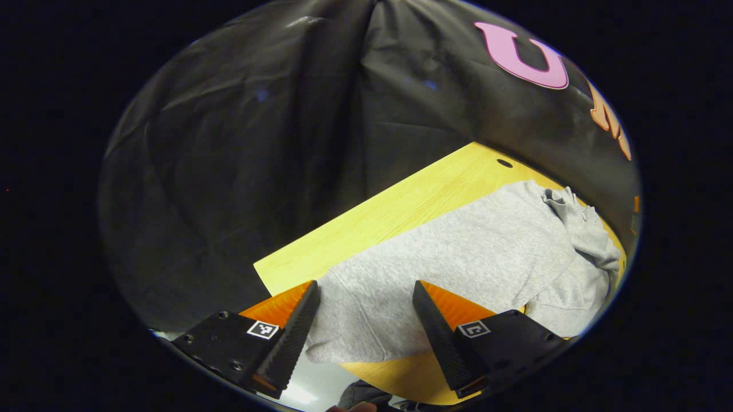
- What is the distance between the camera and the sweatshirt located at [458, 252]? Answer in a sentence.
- The distance between the lens and the sweatshirt located at [458, 252] is 7.3 inches.
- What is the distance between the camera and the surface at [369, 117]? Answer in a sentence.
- The distance between the lens and the surface at [369, 117] is 23.6 inches.
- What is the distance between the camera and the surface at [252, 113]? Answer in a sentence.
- The distance between the lens and the surface at [252, 113] is 11.2 inches.
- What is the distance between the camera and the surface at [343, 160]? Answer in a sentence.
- The distance between the lens and the surface at [343, 160] is 25.5 inches.
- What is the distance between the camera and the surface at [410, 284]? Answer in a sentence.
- The distance between the lens and the surface at [410, 284] is 6.1 inches.
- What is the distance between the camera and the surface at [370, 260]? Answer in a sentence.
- The distance between the lens and the surface at [370, 260] is 7.0 inches.
